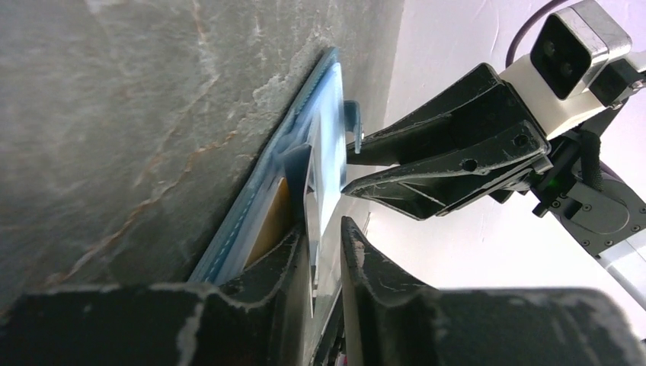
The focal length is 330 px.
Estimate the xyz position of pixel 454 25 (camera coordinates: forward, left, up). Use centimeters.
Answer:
(56.9, -21.9, 27.6)

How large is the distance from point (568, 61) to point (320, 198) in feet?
0.560

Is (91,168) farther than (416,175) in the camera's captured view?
No

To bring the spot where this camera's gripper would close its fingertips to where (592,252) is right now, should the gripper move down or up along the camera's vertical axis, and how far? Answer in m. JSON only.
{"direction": "down", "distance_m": 0.041}

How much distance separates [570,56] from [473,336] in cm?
22.2

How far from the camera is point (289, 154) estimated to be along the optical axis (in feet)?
0.388

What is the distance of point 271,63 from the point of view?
0.112 m

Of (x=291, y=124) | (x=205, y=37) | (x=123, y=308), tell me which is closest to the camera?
(x=123, y=308)

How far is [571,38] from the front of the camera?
0.183 m

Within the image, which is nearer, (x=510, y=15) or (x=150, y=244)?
(x=150, y=244)

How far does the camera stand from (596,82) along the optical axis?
0.194 m

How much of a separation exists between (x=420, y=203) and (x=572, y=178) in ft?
0.447

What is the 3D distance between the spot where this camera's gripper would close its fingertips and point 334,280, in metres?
0.233

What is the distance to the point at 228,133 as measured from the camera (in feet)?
0.309

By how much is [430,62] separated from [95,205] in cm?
62.5

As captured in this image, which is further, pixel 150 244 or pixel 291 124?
pixel 291 124

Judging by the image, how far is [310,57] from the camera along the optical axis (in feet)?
0.487

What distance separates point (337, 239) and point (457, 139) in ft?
0.506

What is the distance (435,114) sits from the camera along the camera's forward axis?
231 millimetres

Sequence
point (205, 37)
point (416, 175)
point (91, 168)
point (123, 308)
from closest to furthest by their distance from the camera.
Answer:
point (123, 308) < point (91, 168) < point (205, 37) < point (416, 175)

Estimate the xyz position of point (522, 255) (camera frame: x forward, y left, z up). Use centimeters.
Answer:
(65.1, -38.6, -14.3)

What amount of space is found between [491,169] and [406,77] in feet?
1.470

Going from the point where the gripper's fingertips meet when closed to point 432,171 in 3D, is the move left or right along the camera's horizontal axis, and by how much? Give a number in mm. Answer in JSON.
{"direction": "right", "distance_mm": 69}

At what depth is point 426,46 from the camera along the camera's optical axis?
0.589 meters

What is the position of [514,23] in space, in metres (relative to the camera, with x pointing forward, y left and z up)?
(0.547, -0.312, 0.270)

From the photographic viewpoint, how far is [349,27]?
208 millimetres

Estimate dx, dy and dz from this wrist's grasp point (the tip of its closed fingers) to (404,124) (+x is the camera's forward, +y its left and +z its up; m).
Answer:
(0.081, -0.055, 0.060)
